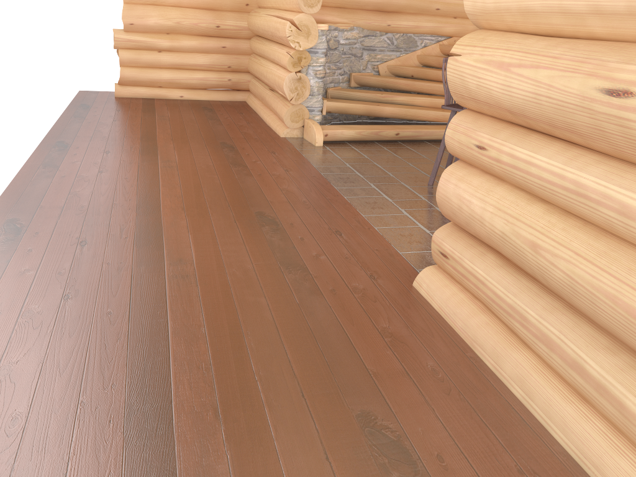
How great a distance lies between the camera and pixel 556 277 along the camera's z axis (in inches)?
95.8

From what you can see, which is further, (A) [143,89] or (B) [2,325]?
(A) [143,89]

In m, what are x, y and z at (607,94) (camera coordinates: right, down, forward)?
(1.12, -0.56, 2.13)

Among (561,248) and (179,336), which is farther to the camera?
(179,336)

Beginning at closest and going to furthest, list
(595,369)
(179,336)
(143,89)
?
(595,369)
(179,336)
(143,89)

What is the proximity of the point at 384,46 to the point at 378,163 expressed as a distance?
311 centimetres

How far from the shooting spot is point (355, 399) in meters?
2.57

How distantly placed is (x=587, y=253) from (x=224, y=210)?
3179 millimetres

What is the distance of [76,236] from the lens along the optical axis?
4.05 meters

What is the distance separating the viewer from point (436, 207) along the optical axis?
5281 mm

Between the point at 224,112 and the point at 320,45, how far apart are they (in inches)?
96.7

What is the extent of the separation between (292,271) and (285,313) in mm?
574

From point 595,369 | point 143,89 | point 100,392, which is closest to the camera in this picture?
point 595,369

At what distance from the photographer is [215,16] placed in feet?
31.6

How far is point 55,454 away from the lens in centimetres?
214

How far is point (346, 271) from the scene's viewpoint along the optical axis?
3.84 meters

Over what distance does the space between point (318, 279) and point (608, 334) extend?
71.6 inches

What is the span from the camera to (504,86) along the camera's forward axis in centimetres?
276

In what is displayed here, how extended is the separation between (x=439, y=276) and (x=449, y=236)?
0.28 meters

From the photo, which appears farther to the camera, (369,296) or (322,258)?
(322,258)

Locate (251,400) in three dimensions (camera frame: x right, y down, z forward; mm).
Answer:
(-302, 738, 2512)

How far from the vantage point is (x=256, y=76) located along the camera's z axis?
9570mm

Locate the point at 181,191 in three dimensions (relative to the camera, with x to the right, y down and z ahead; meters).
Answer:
(-1.29, -0.44, 5.19)
